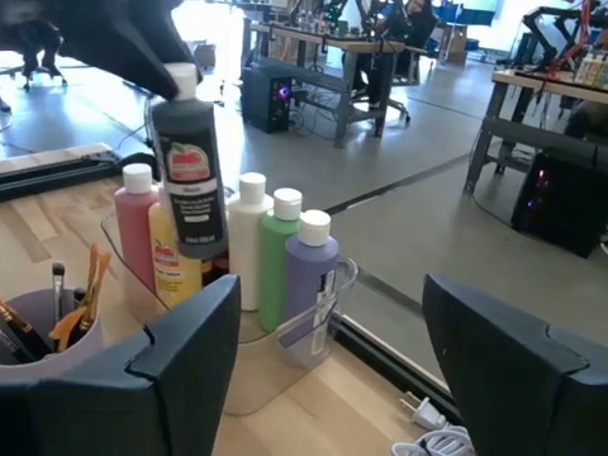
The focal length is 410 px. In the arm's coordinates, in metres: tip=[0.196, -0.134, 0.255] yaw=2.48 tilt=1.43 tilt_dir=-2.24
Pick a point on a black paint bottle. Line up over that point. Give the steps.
Black paint bottle: pixel (189, 179)
Going straight down, the gripper lands: below the picture
Error right in the picture ≈ -0.096 m
Error up in the picture ≈ 0.209 m
Picture right, in the arm's axes = (cos(yaw), sin(yaw)) = (cos(2.48), sin(2.48)) = (-0.789, 0.614)
Picture up, in the arm's axes = (-sin(yaw), cos(yaw)) = (-0.614, -0.789)
Move = error right × picture right + error up × picture up = -0.096 × (-0.789, 0.614) + 0.209 × (-0.614, -0.789) = (-0.053, -0.224) m
Target = tip + move = (0.196, -0.134) + (-0.053, -0.224) = (0.143, -0.358) m
Distance to move = √((-0.053)² + (-0.224)²) = 0.230 m
Lined up to begin with (within 0.02 m)? 0.230 ≥ 0.02, so no
